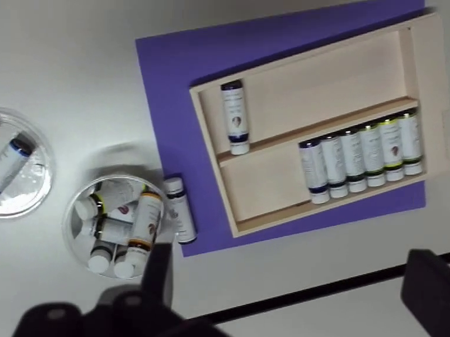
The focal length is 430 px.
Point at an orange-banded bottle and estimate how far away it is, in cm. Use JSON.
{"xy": [144, 221], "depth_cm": 44.5}
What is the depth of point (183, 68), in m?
0.470
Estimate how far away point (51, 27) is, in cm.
44.0
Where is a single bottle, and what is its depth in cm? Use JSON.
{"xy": [234, 111], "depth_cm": 46.8}
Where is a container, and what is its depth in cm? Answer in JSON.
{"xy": [77, 234], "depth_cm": 45.7}
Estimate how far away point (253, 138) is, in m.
0.504
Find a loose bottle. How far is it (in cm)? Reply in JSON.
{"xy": [182, 212], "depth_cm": 49.9}
